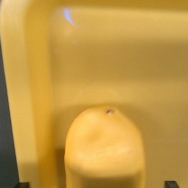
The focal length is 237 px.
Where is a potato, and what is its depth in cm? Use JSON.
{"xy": [105, 161], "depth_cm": 16.4}
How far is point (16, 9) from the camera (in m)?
0.136
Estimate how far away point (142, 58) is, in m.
0.182
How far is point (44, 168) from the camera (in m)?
0.186
